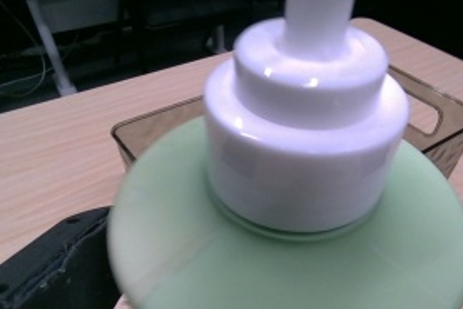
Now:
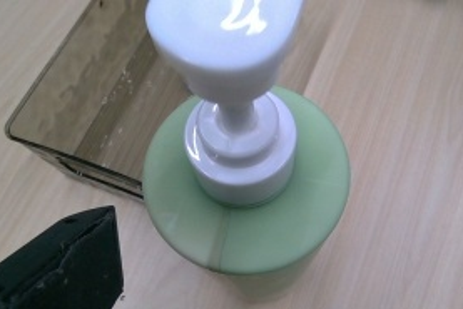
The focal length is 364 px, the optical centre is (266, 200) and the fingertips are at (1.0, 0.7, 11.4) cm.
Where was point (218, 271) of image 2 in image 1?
out of view
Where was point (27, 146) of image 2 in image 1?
[119, 147]
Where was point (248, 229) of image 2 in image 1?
[229, 265]
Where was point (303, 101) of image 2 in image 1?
[421, 157]
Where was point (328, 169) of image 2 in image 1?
[428, 263]
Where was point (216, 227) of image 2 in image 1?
[187, 240]
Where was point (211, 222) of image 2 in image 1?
[184, 227]
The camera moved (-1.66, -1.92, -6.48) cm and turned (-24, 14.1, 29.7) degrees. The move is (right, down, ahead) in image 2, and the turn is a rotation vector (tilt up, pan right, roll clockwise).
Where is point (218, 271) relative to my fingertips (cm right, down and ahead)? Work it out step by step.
Match in image 1: out of view, so can't triangulate
Depth by eye ≈ 12.8 cm
Right of the camera = (x - centre x) × depth / focal length = (218 - 266) × 12.8 / 364 = -1.7 cm
Down from the camera = (y - centre y) × depth / focal length = (271 - 200) × 12.8 / 364 = 2.5 cm
From the fingertips = (right, down, depth) - fingertips = (-1.7, 2.5, 12.8) - (1.0, 0.7, 11.4) = (-2.7, 1.8, 1.4) cm
Between the fingers? no
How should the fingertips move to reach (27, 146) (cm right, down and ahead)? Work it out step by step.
Match in image 1: (119, 147)
Lens distortion: small
Corrected for the turn = (119, 147) rotated by (24, -14.1, -29.7) degrees = (-79, 94)
Shift in x = -79 - 27 = -106 px
Pixels from centre = -79 - 266 = -345 px
Depth = (focal length × move right - pixels from centre × move ahead) / shift = (364 × (-1.66) - (-345) × (-6.48)) / (-106) = (-604.24 - 2235.6) / (-106) = -2839.84 / (-106) = 26.8 cm
Right of the camera ≈ -17.7 cm
Down from the camera ≈ -4.1 cm
From the fingertips = (right, down, depth) - fingertips = (-17.7, -4.1, 26.8) - (1.0, 0.7, 11.4) = (-18.7, -4.8, 15.4) cm
Between the fingers? no
